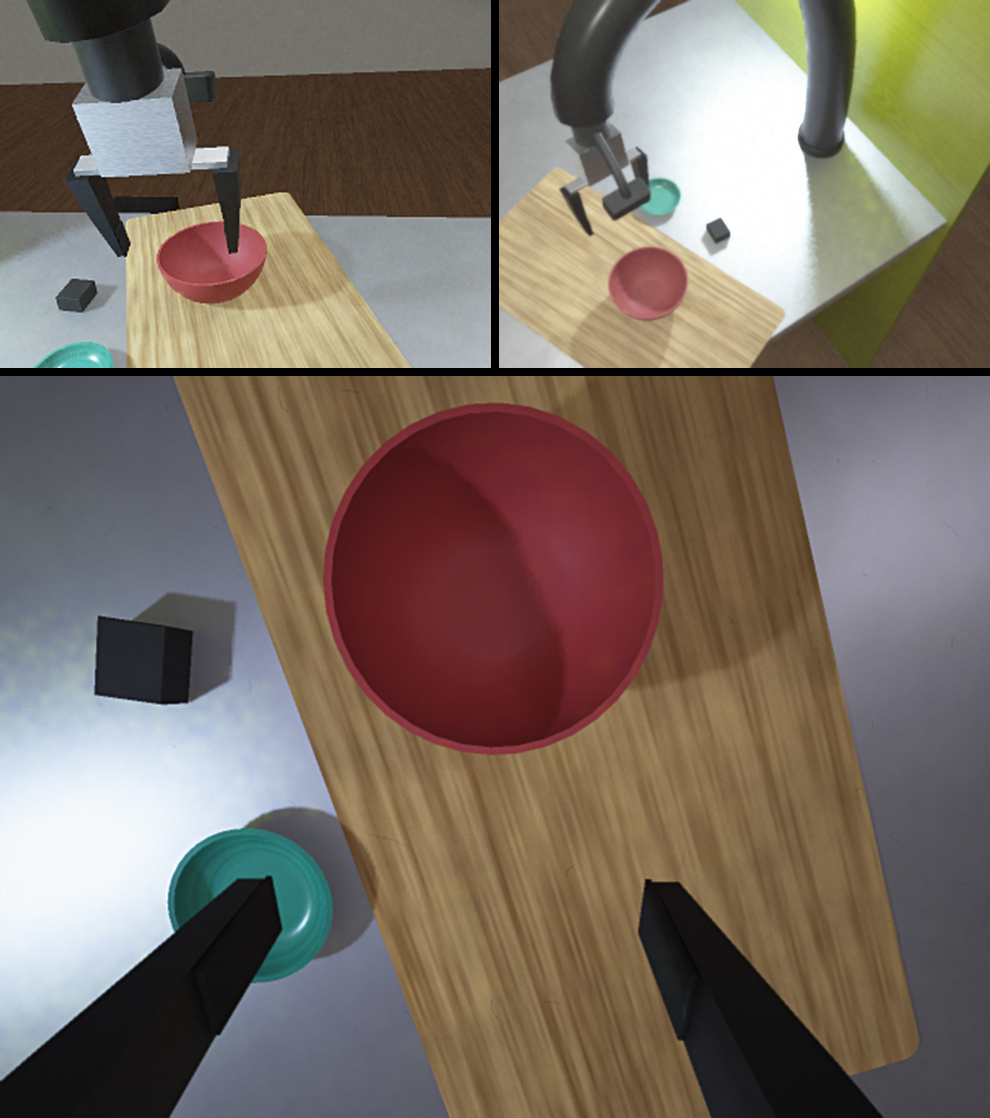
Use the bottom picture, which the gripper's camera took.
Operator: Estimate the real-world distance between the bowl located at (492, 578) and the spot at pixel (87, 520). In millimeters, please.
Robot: That's roughly 187 mm.
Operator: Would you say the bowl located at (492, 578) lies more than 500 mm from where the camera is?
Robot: no
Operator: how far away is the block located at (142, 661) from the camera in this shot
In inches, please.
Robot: The camera is 8.2 in from the block located at (142, 661).
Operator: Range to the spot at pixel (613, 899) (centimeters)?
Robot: Roughly 24.5 cm from the viewpoint.
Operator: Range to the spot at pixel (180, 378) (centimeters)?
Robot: It's roughly 21.0 cm from the lens.
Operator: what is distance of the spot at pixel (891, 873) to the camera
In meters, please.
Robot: The camera is 0.247 m from the spot at pixel (891, 873).
